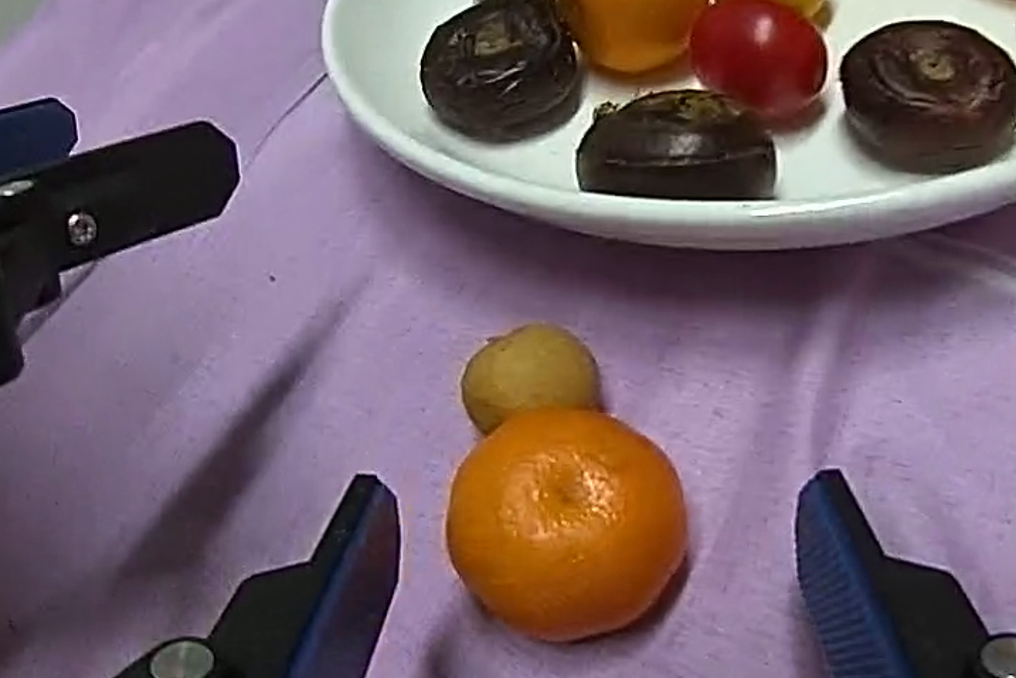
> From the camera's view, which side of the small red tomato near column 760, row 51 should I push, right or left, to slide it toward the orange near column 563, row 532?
Right
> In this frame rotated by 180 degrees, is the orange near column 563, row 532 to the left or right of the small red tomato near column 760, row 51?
Right
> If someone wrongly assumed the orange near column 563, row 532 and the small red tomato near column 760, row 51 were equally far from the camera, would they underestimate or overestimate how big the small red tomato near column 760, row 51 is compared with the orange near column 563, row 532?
Underestimate
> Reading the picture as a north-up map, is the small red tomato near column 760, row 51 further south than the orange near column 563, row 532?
No
